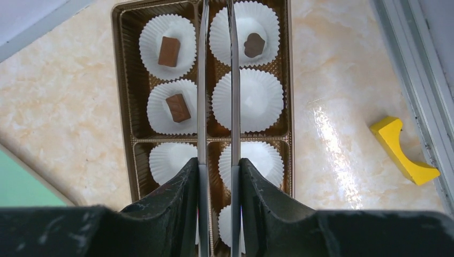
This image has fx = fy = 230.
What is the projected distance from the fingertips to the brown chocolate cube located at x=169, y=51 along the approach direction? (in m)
0.188
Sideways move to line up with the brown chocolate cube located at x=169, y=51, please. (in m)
0.070 to the left
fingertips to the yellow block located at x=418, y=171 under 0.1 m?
no
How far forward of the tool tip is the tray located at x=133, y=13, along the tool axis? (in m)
0.199
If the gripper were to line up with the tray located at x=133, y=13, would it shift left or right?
left
